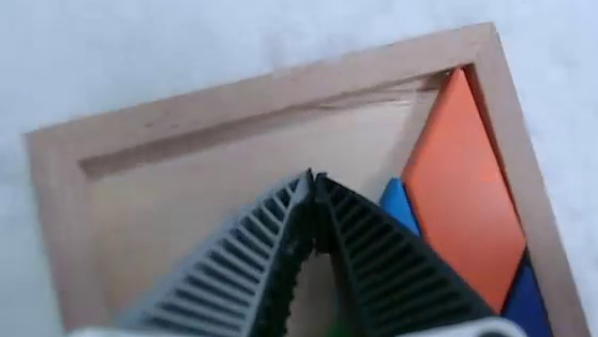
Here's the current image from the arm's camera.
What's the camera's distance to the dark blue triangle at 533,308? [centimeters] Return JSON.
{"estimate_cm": 12.0}
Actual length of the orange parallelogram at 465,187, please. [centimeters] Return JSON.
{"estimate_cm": 5.1}
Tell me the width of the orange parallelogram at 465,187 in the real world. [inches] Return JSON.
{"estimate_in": 1.0}
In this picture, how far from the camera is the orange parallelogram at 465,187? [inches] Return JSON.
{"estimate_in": 4.9}
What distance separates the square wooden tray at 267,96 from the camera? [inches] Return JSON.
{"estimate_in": 4.9}
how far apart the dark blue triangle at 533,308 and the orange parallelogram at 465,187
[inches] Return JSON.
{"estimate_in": 1.3}
